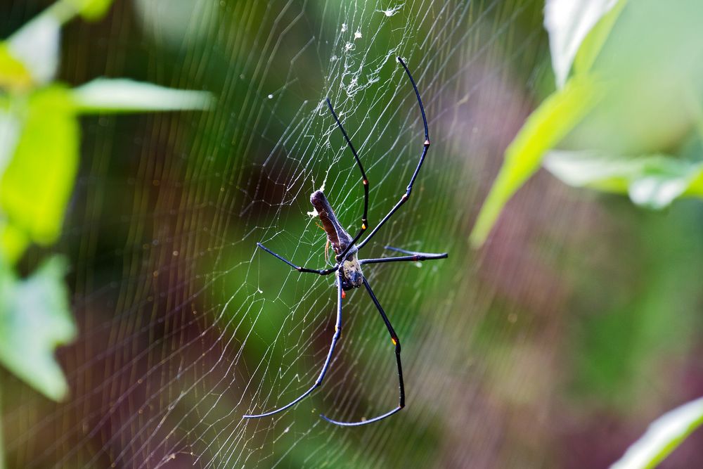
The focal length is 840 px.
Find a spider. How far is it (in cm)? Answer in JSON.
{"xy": [353, 262], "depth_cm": 32.4}
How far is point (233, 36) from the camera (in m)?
0.39
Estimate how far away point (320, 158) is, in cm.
29.9
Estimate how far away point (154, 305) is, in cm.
40.0
